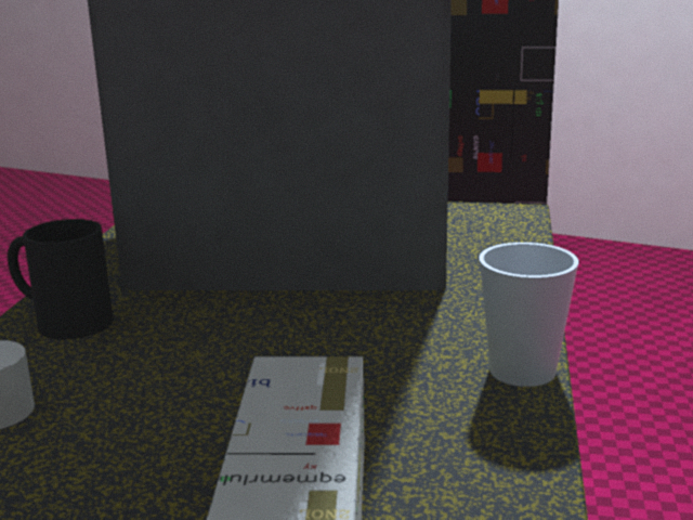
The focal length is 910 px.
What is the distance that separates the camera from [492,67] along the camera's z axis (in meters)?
1.327

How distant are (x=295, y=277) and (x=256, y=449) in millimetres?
400

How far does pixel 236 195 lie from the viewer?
872 millimetres

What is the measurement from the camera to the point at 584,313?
2773 mm

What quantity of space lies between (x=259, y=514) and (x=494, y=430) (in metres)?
0.248

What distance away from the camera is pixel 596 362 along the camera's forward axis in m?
2.475

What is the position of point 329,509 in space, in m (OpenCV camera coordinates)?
(-0.008, 0.125, 0.456)

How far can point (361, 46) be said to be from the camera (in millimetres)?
815

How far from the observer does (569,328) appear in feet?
8.780

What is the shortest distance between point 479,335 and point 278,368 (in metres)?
0.257

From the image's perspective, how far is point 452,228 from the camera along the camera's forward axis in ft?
3.509

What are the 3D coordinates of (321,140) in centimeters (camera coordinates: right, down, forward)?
(-2.4, -11.2, 84.8)

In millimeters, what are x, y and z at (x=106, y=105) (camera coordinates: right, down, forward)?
(-223, -144, 848)

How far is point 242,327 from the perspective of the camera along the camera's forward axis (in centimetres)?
82.5

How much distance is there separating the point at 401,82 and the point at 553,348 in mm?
282

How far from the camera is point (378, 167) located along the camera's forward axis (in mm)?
854

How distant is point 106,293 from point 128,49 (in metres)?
0.222

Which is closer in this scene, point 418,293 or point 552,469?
point 552,469

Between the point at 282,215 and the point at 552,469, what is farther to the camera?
the point at 282,215

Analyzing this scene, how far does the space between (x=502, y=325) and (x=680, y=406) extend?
173.2 cm
